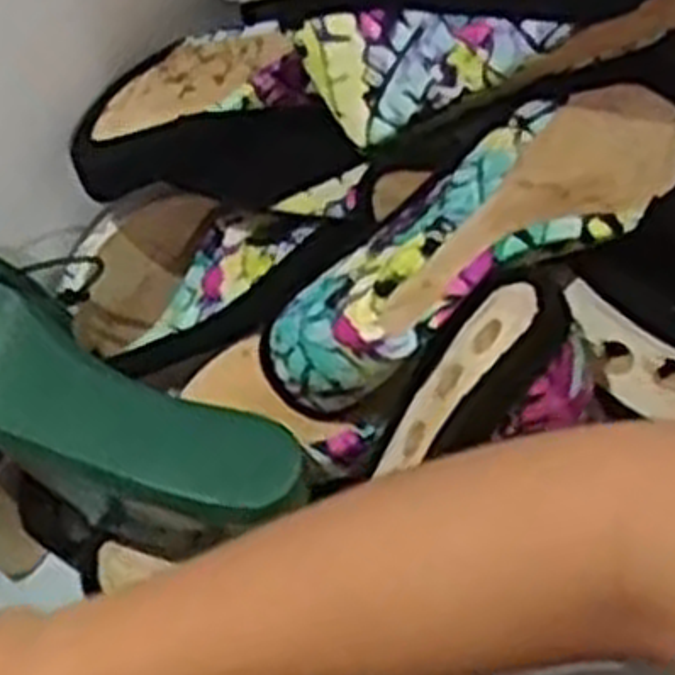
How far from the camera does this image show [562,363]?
1.748ft

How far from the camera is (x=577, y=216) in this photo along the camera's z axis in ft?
1.89

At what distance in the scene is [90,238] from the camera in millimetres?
707

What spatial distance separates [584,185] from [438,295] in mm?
91

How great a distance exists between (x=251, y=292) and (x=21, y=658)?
265 millimetres

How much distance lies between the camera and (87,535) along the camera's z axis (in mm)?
635

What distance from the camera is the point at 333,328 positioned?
1.802ft

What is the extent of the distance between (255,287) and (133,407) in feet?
0.39

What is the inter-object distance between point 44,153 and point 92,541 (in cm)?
20.7

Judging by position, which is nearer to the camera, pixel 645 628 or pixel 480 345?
pixel 645 628

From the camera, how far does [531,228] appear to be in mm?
571

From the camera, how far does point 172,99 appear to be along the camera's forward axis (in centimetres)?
64.9

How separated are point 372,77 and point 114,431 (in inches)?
7.90

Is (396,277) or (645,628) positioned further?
(396,277)

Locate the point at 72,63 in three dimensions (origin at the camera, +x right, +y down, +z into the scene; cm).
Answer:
(-14.1, -14.5, 66.2)

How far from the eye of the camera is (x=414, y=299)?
543 millimetres

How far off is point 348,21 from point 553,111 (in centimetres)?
10.4

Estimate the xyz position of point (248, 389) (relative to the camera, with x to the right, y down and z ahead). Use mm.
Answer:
(-44, 25, 624)

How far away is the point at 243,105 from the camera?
2.087 feet

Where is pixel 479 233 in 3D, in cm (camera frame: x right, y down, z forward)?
(6.3, -4.6, 56.3)
